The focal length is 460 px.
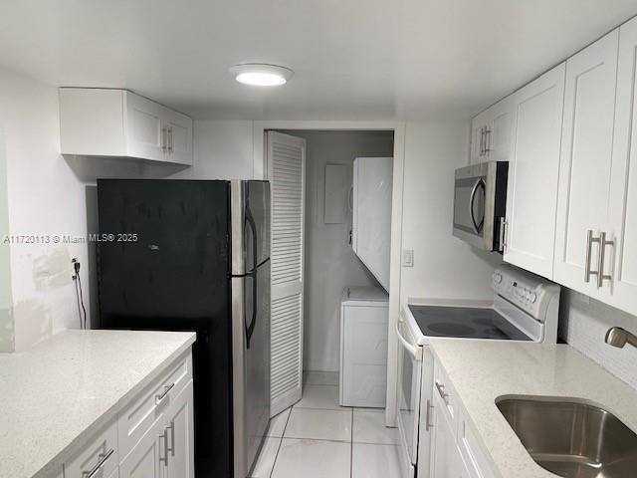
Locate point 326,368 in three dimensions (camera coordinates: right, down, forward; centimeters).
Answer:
(8, 117, 410)

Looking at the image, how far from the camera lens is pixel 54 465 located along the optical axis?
115cm

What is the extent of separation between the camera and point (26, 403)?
143cm

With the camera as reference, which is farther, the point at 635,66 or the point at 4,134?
the point at 4,134

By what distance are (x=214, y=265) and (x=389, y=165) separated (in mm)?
1480

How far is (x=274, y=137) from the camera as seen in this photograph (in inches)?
122

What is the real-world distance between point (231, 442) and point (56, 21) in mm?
2037

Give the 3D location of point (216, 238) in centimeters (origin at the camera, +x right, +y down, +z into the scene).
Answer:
(-51, 0, 230)

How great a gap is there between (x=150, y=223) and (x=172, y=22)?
4.08 feet

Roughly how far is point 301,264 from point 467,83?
1.85 m

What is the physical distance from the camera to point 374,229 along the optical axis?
3.21 m

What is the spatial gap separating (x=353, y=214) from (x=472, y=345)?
1.38 meters

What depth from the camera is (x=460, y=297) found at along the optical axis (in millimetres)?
3053

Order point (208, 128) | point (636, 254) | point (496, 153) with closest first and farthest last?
point (636, 254) → point (496, 153) → point (208, 128)

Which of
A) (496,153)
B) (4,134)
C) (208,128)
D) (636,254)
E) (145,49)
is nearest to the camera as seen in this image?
(636,254)

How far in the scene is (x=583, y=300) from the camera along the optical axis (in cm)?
201

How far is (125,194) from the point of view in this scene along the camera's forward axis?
2.32m

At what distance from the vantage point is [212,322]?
2.35 metres

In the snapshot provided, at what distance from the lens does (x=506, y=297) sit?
251 cm

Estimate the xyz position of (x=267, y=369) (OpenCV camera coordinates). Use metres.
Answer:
(-0.33, 0.84, 2.93)

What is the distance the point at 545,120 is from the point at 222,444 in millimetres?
2144

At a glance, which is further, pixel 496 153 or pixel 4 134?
pixel 496 153

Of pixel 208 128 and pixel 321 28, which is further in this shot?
pixel 208 128
